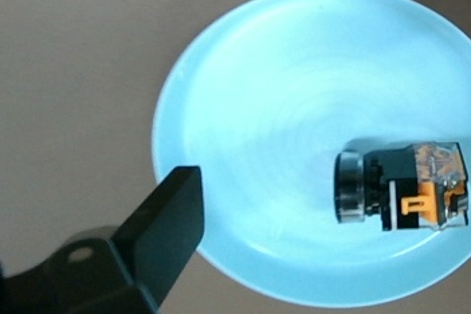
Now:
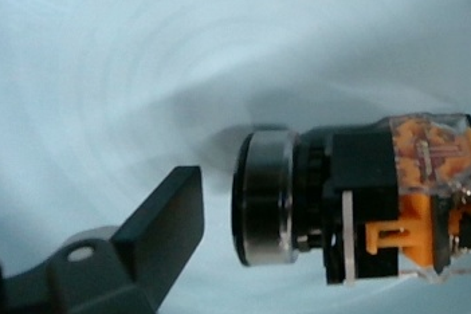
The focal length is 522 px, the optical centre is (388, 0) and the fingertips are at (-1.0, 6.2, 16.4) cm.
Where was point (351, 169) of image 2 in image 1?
[393, 170]
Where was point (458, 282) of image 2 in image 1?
[452, 232]
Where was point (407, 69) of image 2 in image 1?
[422, 117]
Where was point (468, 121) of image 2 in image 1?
[457, 146]
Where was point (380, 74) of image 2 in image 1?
[408, 120]
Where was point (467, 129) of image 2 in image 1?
[456, 150]
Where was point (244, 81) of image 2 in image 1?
[336, 124]
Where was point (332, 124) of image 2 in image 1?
[382, 148]
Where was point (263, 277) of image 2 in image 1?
[350, 228]
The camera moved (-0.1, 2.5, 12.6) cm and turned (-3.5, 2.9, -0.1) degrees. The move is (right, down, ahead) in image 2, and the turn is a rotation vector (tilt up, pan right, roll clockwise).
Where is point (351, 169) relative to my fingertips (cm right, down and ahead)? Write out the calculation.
Match in image 1: (393, 170)
Lens distortion: small, but the point shifts too little to triangulate reliably
Depth by eye ≈ 13.0 cm
Right of the camera = (x - centre x) * depth / focal length = (351 - 388) * 13.0 / 522 = -0.9 cm
Down from the camera = (y - centre y) * depth / focal length = (169 - 0) * 13.0 / 522 = 4.2 cm
Offset = (right, down, depth) - fingertips = (-0.9, 4.2, 13.0) - (-1.0, 6.2, 16.4) = (0.1, -2.0, -3.4) cm
Between the fingers? no
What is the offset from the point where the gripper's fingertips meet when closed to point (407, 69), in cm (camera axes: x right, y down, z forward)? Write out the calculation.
Match in image 1: (422, 117)
Lens distortion: small, but the point shifts too little to triangulate reliably
Depth by eye ≈ 14.7 cm
Right of the camera = (x - centre x) * depth / focal length = (407 - 388) * 14.7 / 522 = 0.5 cm
Down from the camera = (y - centre y) * depth / focal length = (69 - 0) * 14.7 / 522 = 1.9 cm
Offset = (right, down, depth) - fingertips = (0.5, 1.9, 14.7) - (-1.0, 6.2, 16.4) = (1.5, -4.3, -1.7) cm
Between the fingers? no
